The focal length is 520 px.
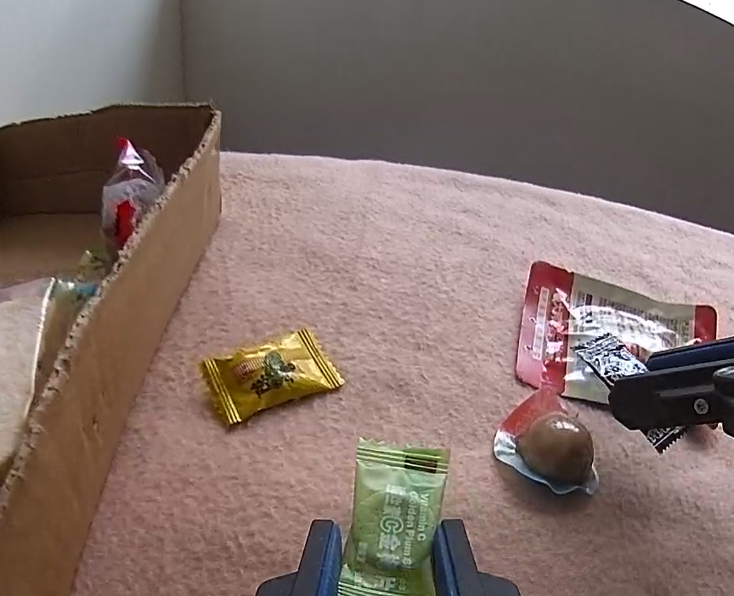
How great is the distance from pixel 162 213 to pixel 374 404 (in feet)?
0.33

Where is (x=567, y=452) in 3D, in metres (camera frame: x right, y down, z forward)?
(0.067, 0.050, 0.160)

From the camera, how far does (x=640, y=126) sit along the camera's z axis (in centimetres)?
70.8

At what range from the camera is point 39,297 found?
0.531 ft

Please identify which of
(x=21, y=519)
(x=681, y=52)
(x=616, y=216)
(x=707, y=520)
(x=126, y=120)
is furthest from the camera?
(x=681, y=52)

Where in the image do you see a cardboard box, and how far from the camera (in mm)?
(126,363), 158 mm

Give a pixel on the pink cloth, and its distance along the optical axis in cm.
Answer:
[397, 244], 26.8 cm

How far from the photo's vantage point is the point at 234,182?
0.31 metres

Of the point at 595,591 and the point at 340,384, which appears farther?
the point at 340,384

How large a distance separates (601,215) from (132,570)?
0.33 metres

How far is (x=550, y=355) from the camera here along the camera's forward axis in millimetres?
214

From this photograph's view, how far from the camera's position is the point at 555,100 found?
2.298 feet

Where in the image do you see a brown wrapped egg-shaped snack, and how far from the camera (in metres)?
[555, 447], 0.161 metres

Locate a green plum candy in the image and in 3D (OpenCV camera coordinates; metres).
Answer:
(397,489), at (0.007, 0.045, 0.119)

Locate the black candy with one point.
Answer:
(608, 356)

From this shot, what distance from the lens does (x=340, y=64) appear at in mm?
687

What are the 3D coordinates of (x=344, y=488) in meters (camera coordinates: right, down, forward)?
(-0.007, 0.059, 0.156)

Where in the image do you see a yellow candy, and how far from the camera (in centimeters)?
(270,374), 18.1 centimeters

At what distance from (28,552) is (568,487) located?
0.535ft

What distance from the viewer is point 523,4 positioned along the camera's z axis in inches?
24.38

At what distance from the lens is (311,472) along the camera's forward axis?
160mm

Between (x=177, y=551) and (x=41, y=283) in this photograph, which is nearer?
(x=177, y=551)

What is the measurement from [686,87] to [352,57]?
1.645ft
